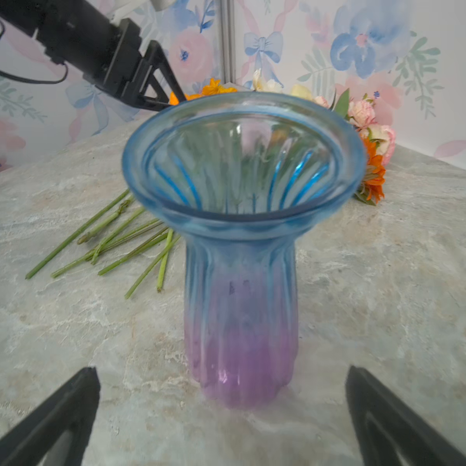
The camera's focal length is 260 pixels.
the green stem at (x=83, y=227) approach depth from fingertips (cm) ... 31
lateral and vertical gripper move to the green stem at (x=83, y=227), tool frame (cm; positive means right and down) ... [-21, 9]
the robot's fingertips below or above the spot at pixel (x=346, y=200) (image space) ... below
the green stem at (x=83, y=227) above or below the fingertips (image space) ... above
